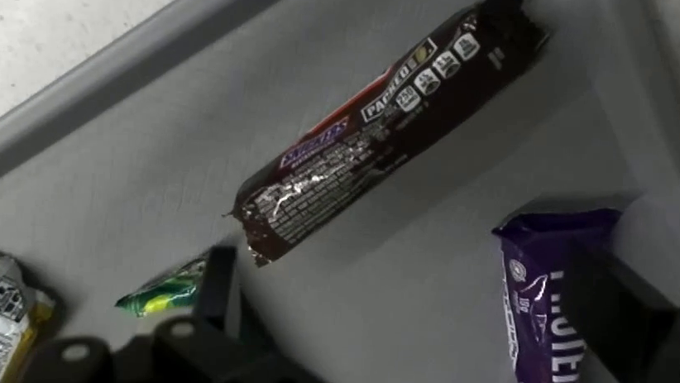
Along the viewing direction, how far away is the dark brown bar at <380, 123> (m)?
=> 0.216 metres
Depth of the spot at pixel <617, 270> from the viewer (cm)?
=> 13.9 centimetres
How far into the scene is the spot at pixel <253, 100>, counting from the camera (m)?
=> 0.246 metres
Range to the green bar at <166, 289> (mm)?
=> 259 millimetres
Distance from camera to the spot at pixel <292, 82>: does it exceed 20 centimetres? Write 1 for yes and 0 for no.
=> 1
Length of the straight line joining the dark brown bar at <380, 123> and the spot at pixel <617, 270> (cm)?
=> 9.9 centimetres
